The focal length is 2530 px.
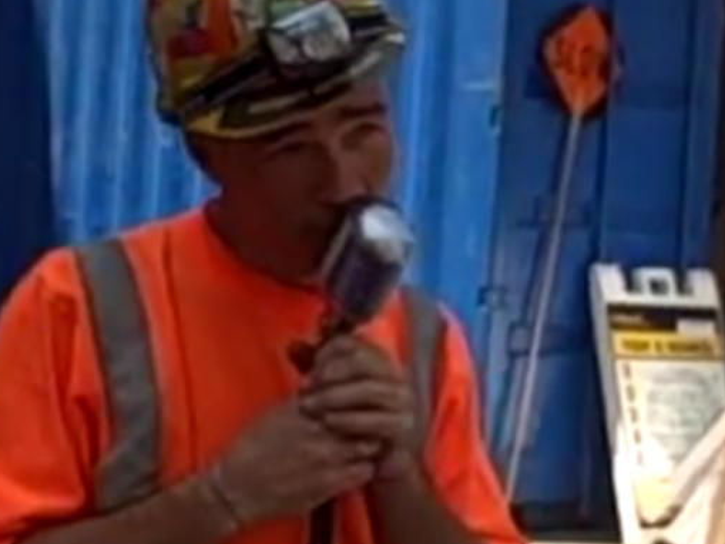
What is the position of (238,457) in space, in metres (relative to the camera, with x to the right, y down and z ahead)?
(-0.10, 0.14, 1.95)

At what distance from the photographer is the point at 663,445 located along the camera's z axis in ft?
33.3

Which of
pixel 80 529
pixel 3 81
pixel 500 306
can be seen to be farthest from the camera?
pixel 3 81

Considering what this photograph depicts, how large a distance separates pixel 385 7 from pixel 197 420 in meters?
0.37

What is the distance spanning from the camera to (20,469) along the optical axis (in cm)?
199

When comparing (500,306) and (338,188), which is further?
(500,306)

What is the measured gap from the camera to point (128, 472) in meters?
2.00

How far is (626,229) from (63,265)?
28.2ft

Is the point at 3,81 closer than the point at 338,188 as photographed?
No

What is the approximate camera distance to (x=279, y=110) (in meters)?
1.97

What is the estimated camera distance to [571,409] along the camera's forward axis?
1029 cm

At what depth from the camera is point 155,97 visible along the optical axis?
6.93 feet

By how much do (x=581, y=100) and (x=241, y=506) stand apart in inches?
332

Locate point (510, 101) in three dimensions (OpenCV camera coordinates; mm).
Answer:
(582, -669, 10008)

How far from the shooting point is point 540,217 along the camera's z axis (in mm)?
10173

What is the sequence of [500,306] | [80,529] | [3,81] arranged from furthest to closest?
1. [3,81]
2. [500,306]
3. [80,529]

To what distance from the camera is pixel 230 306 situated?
2.06 meters

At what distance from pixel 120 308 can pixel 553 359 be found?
827 centimetres

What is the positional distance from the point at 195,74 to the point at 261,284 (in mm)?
188

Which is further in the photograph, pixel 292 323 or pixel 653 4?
pixel 653 4

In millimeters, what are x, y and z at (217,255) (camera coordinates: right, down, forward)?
(-119, -13, 2076)

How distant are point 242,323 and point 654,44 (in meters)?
8.68

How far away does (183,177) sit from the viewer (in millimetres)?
11176
